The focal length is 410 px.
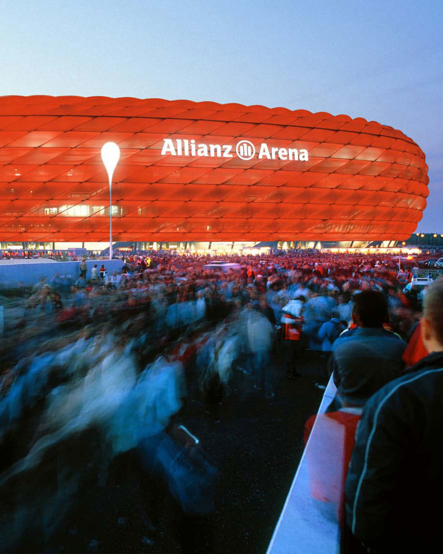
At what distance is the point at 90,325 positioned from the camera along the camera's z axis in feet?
24.0

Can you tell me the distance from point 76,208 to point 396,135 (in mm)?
44613

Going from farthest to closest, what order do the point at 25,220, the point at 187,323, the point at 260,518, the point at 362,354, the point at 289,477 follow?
the point at 25,220 > the point at 187,323 > the point at 289,477 > the point at 260,518 > the point at 362,354

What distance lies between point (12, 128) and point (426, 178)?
59366 mm

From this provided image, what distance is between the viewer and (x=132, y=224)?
4831 centimetres

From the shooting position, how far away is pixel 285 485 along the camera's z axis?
3.75 m

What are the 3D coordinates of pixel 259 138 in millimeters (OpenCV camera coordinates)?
(4458, -16400, 48719)

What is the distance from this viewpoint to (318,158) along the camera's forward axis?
50.9 m

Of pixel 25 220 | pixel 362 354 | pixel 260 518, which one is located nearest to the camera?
pixel 362 354

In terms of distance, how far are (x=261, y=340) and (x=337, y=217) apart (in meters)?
49.8

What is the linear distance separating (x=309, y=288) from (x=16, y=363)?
30.3 ft

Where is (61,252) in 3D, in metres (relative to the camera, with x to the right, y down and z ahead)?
(-14.01, -2.15, 35.94)

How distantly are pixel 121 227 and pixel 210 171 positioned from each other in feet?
40.2

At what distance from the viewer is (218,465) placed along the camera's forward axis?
13.5ft

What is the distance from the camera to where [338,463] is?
2760mm

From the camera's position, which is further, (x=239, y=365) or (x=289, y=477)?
(x=239, y=365)

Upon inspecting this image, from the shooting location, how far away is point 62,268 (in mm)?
20266

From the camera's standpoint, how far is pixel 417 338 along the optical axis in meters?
2.57

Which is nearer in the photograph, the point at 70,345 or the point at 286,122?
the point at 70,345

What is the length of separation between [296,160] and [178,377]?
1926 inches

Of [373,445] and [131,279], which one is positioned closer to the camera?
[373,445]

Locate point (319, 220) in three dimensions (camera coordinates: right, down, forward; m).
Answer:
(12.63, -7.22, 52.78)

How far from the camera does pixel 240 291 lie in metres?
11.7
